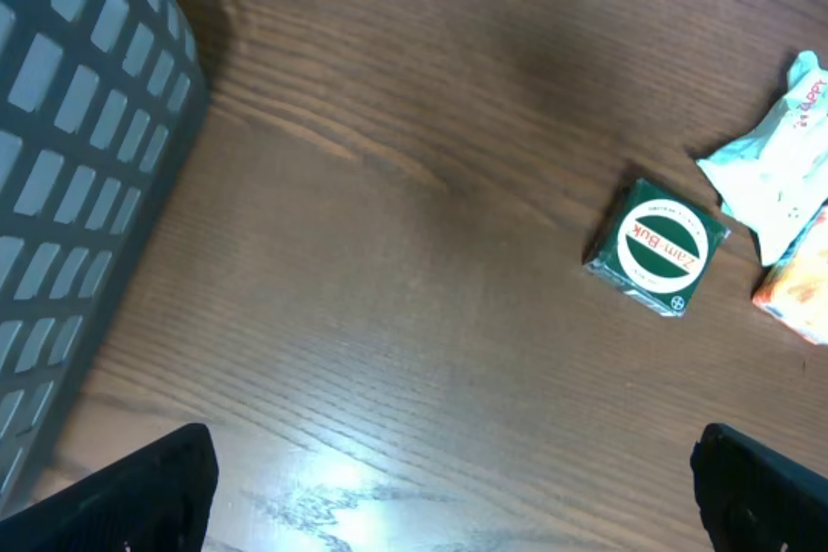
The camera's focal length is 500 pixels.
> What's the left-right separation from the fingertips to the grey basket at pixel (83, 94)? Reply in plain English.
The left/right displacement of the grey basket relative to the tool tip is 14.5 centimetres left.
> On which side, left or right, of the fingers is the snack bag at pixel (775, 174)? Reply in plain English.
The snack bag at pixel (775, 174) lies to the gripper's right.
> How far to go forward till I'm level with the snack bag at pixel (775, 174)? Reply in plain English.
The approach-axis offset between the TCP and the snack bag at pixel (775, 174) is 22.9 centimetres.
> How far must I push the gripper forward so the fingertips line up with the teal packet? Reply in plain English.
Along the tool axis, the teal packet sits beyond the tool tip by 20.1 centimetres.
> How far to go forward till I'm level with the grey basket? Reply in plain English.
Only counting the approach direction, the grey basket is forward of the fingertip plane by 13.7 centimetres.
